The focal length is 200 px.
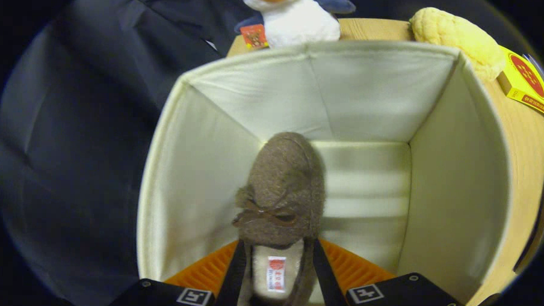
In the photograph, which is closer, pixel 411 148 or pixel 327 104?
pixel 327 104

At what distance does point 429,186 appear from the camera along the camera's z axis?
0.127 m

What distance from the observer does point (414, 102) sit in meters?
0.115

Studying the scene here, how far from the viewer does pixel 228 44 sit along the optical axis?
0.595 meters

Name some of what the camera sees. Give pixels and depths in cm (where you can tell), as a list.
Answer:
- brown fuzzy slipper-style shoe (281, 198)
- wooden table (375, 29): 28.4 cm
- yellow plush toy (457, 38)
- yellow packet (528, 83)
- ribbed cream floor (366, 192): 19.3 cm
- plush penguin (287, 6)

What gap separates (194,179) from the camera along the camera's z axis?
13.9cm

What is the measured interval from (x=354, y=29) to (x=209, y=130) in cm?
38.2

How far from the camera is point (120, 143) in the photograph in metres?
0.436

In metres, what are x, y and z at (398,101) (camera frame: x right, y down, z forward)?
(0.093, -0.046, 0.121)

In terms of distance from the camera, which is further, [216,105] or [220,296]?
[216,105]

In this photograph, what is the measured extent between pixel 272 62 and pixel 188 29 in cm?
63.0

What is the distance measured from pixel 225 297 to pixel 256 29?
1.172ft

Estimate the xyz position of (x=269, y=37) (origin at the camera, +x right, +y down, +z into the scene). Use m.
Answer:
(-0.005, -0.208, 0.260)

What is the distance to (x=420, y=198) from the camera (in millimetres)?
143

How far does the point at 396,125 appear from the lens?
15.4 centimetres

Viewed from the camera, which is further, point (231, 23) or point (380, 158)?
point (231, 23)

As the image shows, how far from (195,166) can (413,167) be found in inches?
8.28

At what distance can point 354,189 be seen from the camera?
200 millimetres
